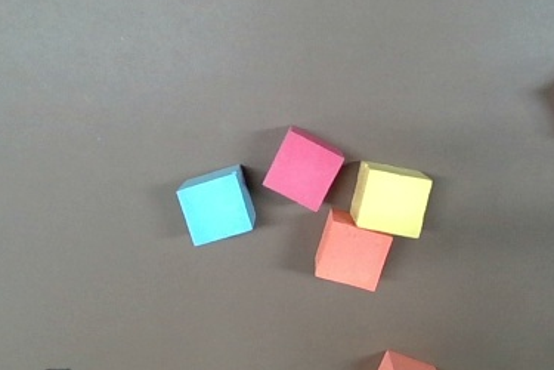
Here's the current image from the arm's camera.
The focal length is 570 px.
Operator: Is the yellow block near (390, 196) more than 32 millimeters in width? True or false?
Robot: True.
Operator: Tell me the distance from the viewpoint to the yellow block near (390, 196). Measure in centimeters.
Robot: Depth: 55.6 centimeters.
